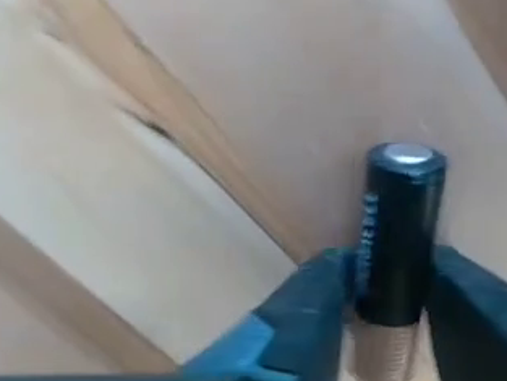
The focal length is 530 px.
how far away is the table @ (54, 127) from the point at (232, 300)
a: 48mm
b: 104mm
a
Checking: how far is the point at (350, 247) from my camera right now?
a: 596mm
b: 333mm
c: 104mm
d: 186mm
c
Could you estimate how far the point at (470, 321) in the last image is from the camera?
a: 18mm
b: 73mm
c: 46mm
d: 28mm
b
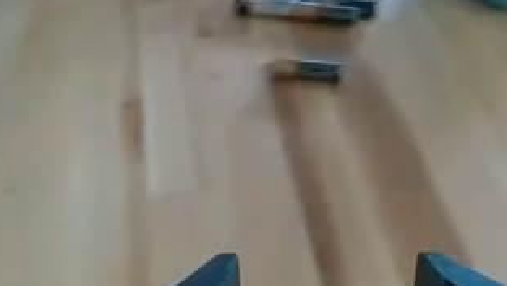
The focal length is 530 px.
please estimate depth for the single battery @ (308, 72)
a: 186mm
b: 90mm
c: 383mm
c
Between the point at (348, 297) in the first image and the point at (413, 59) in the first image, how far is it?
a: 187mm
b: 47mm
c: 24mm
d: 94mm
b
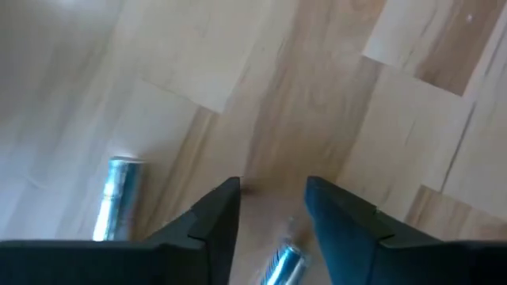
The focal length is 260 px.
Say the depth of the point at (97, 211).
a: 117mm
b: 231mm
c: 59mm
a
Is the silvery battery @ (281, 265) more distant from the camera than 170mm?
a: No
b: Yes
a
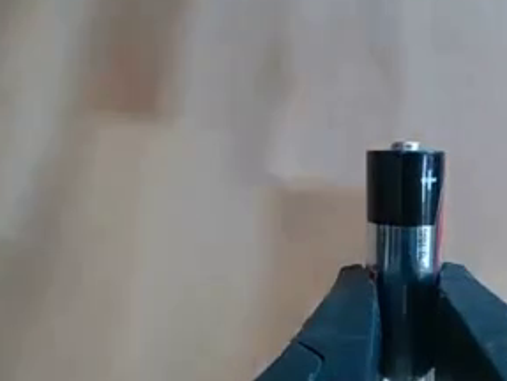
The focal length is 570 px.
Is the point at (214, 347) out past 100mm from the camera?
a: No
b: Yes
b
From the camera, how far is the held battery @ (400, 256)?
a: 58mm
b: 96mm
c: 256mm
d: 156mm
b
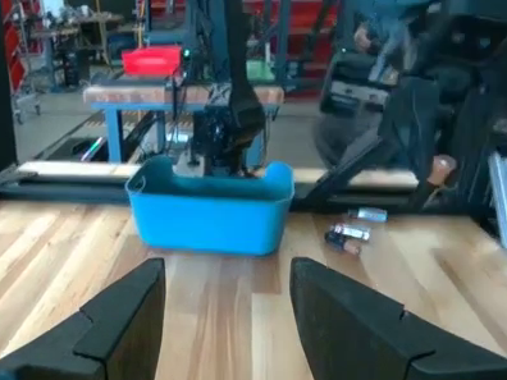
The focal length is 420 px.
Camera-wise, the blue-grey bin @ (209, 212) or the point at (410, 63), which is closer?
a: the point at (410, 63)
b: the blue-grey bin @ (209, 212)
a
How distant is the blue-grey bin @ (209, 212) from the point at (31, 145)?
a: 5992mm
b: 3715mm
b
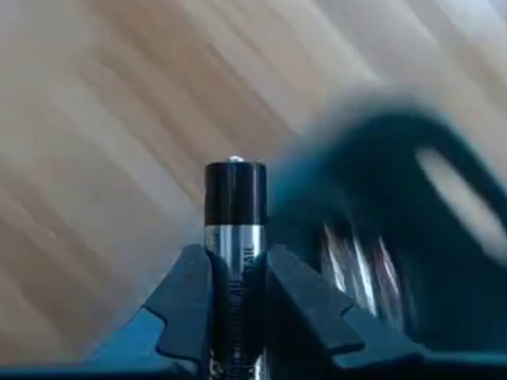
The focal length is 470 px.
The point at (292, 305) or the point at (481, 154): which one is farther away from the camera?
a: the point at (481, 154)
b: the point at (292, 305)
a
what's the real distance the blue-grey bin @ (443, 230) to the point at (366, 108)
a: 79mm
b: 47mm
a
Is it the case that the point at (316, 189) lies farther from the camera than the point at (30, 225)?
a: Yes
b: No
a
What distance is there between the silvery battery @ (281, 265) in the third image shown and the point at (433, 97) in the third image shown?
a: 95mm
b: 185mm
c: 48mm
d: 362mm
a
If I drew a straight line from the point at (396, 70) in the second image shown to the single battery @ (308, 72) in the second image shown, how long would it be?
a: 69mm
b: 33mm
a
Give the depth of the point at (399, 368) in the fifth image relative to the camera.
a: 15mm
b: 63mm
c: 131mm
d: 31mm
b
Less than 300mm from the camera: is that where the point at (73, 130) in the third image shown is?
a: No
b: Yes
b
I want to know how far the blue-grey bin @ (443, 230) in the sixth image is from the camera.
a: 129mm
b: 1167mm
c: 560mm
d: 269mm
d
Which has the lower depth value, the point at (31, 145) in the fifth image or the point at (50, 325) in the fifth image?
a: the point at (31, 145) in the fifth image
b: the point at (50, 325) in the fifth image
b
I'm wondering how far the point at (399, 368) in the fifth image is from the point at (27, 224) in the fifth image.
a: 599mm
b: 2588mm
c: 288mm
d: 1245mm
a
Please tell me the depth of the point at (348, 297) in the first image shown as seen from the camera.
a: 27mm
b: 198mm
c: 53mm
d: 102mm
d
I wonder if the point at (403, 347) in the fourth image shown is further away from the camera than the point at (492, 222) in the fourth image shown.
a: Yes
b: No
b
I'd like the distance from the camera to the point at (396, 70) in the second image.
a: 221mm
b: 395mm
b
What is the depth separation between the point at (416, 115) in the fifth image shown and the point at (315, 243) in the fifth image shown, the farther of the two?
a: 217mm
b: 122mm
a
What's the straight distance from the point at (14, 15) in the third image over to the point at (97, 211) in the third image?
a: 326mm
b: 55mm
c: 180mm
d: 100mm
d
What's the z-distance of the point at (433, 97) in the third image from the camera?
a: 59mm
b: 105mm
b
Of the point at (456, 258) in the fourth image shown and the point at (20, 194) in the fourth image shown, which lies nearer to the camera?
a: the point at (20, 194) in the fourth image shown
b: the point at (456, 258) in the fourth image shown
b
